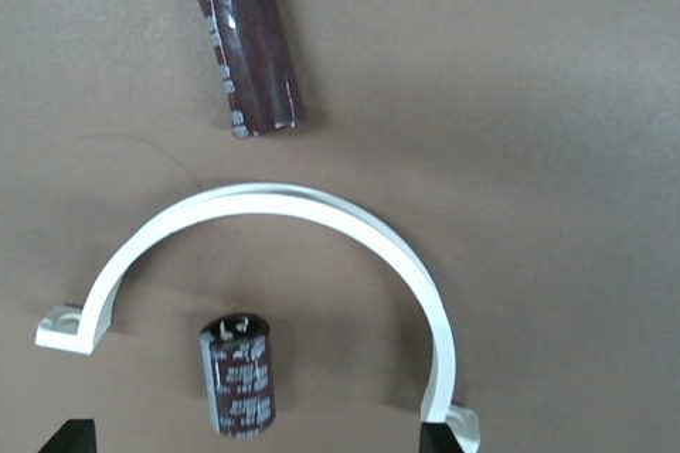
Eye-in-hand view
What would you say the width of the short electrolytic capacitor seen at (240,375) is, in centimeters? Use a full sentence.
The short electrolytic capacitor seen at (240,375) measures 2.8 centimeters across.
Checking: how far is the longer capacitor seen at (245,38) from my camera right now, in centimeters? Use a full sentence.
Along the camera's viewing axis, the longer capacitor seen at (245,38) is 18.6 centimeters out.
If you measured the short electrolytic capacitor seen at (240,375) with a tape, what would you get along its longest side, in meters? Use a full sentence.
The actual length of the short electrolytic capacitor seen at (240,375) is close to 0.053 meters.
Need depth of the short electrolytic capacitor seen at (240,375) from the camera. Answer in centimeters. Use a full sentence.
The distance from the camera to the short electrolytic capacitor seen at (240,375) is 22.8 centimeters.
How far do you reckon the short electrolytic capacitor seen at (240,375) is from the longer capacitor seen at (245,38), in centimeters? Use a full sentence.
The 3D distance between the short electrolytic capacitor seen at (240,375) and the longer capacitor seen at (245,38) comes to 13.2 centimeters.
